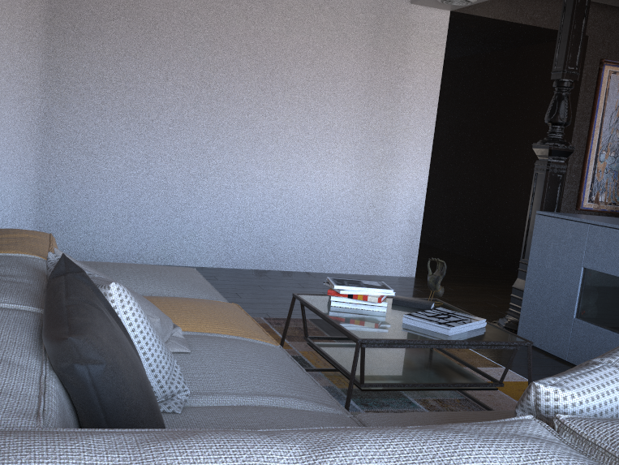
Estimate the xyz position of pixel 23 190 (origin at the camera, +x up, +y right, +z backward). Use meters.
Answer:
(0.33, -2.22, -5.53)

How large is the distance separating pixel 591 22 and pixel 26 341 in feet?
22.5

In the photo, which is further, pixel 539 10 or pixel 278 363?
pixel 539 10

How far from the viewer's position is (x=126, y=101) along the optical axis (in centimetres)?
569

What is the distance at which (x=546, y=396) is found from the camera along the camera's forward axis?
1315 millimetres

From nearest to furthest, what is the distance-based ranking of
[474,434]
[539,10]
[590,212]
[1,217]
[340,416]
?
[474,434]
[340,416]
[1,217]
[539,10]
[590,212]

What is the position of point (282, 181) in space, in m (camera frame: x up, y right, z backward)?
(0.44, -0.23, -6.22)

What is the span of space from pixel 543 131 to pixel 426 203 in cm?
242

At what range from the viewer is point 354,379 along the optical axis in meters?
2.74

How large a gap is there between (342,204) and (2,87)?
9.65 feet

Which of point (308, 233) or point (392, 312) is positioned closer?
point (392, 312)

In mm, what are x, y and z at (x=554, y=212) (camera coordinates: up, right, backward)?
(126, 1548, -4617)

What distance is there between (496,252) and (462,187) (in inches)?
43.7

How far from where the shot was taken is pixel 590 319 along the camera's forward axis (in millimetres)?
4093

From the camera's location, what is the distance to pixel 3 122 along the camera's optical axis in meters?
5.41

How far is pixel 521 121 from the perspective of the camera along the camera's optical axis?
26.0ft

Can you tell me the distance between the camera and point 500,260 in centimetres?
809

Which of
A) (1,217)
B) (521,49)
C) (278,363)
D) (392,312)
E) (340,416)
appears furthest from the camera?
(521,49)

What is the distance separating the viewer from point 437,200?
31.1 ft

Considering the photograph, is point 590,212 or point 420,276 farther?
point 590,212

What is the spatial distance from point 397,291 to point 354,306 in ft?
9.33

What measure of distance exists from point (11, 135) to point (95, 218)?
89 centimetres

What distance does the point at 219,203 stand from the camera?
6061 mm
